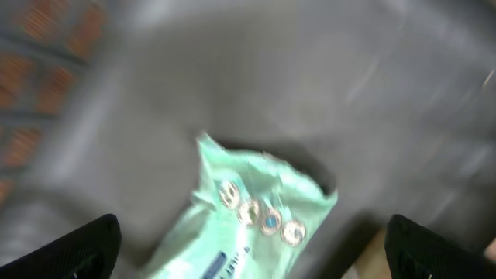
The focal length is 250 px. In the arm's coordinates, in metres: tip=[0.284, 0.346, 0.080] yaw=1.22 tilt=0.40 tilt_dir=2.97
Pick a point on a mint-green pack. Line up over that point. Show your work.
Mint-green pack: at (256, 225)
Spot straight below the gripper: (252, 199)
Gap right in the picture ≈ 0.002 m
Gap up in the picture ≈ -0.014 m
Picture right, in the arm's axes = (cos(yaw), sin(yaw)) = (cos(1.22), sin(1.22)) = (0.344, 0.939)
Picture up, in the arm's axes = (-sin(yaw), cos(yaw)) = (-0.939, 0.344)
Move = gap right × picture right + gap up × picture up = 0.002 × (0.344, 0.939) + (-0.014) × (-0.939, 0.344) = (0.014, -0.003) m
Target = tip + move = (0.284, 0.346) + (0.014, -0.003) = (0.298, 0.343) m
Distance to move = √(0.014² + (-0.003)²) = 0.014 m
Lined up before moving (within 0.02 m)? 0.014 < 0.02, so yes
